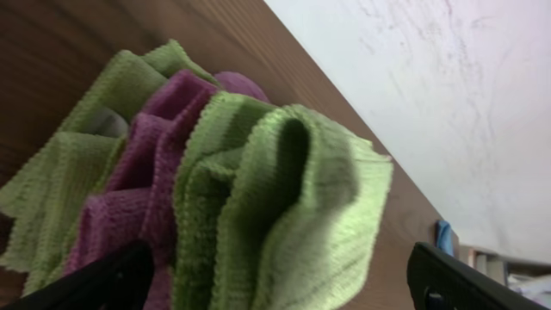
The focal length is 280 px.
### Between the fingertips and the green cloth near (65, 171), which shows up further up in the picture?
the green cloth near (65, 171)

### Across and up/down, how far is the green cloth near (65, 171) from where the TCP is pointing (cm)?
left by 8.2, then up by 1.9

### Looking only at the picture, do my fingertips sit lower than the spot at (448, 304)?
no

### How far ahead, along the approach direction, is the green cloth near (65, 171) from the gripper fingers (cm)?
2.4

